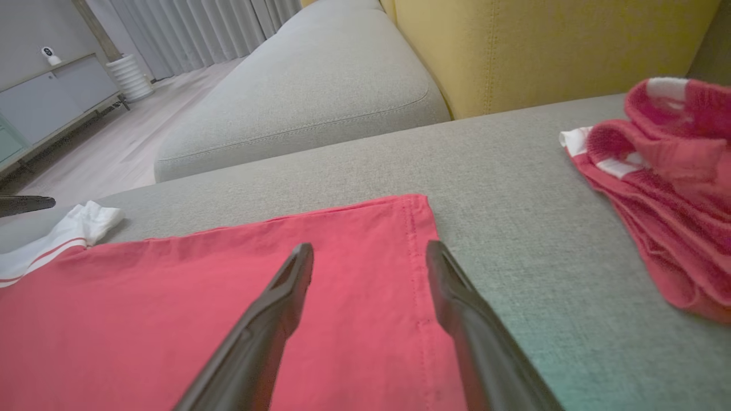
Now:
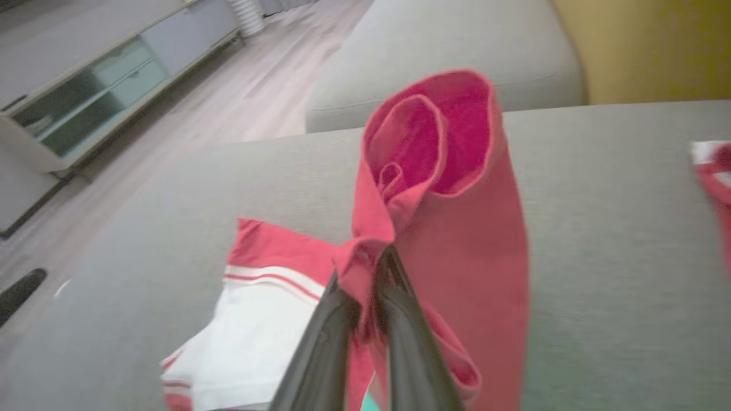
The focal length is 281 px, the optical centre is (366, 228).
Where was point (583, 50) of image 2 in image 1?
[441, 77]
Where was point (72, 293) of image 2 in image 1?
out of view
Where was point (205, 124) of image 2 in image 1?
[70, 195]
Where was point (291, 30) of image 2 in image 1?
[181, 92]
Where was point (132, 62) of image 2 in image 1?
out of view
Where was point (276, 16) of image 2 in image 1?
[166, 80]
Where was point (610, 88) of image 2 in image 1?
[471, 107]
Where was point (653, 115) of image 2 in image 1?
[512, 117]
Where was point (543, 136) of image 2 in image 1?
[399, 153]
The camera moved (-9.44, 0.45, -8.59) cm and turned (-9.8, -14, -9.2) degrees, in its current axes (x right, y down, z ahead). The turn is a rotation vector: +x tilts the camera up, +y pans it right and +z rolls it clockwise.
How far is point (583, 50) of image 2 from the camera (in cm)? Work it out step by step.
Match in image 1: (441, 77)
Lens distortion: too large to triangulate
Estimated depth: about 48.0 cm
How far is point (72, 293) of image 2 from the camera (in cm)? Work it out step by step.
Match in image 1: out of view, so can't triangulate
Estimated depth: about 39.5 cm
